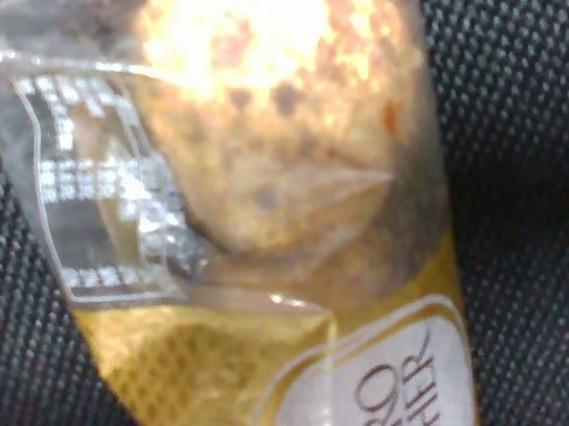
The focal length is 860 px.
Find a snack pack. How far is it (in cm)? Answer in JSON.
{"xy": [197, 79], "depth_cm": 8.7}
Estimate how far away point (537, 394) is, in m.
0.13
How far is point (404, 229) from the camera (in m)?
0.09
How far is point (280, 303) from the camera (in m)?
0.09
